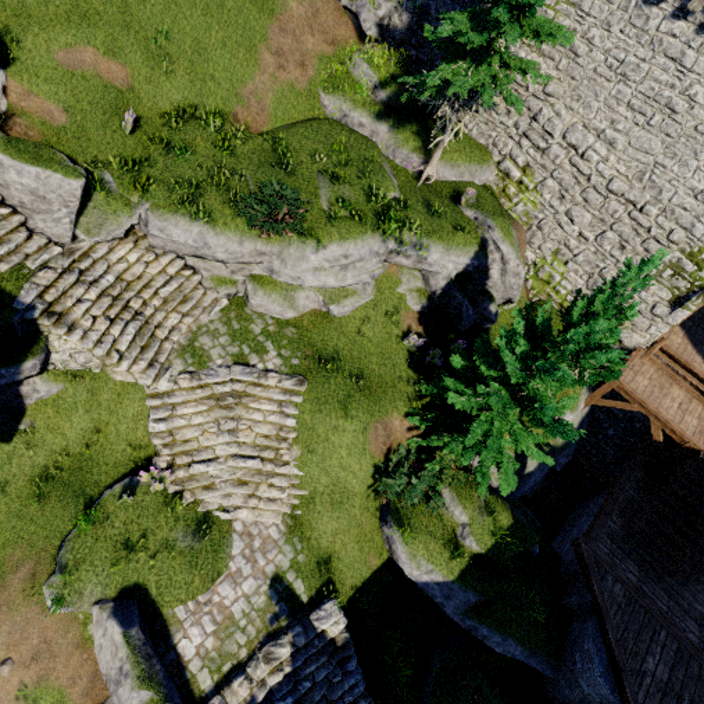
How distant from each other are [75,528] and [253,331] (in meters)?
6.59

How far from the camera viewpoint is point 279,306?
549 inches

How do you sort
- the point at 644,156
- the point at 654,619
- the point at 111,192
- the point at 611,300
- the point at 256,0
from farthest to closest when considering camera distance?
the point at 256,0
the point at 644,156
the point at 654,619
the point at 111,192
the point at 611,300

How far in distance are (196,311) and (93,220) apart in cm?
364

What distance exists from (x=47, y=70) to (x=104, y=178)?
10.5ft

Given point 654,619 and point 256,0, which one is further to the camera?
point 256,0

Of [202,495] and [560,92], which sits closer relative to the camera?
[202,495]

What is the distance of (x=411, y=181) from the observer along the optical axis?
52.0 ft

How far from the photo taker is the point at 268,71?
608 inches

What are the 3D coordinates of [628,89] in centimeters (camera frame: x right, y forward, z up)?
(861, 1355, 821)

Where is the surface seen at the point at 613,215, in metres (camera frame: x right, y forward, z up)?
(8.94, 15.20, 4.71)

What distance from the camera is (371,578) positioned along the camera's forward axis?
13.6 metres

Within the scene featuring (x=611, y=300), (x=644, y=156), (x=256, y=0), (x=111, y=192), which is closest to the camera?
(x=611, y=300)

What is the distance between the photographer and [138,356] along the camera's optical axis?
11794 millimetres

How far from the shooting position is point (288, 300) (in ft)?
45.7

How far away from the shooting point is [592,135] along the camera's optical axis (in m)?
14.6

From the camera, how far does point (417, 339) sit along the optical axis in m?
14.5

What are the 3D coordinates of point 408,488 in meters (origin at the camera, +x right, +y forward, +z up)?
(1.67, 13.58, -4.01)

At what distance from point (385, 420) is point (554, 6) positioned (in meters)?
14.3

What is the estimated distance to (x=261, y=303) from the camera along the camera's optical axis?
13.8m

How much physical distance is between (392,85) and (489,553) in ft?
52.9

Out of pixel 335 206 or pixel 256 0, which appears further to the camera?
pixel 256 0

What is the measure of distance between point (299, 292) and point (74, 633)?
33.1ft
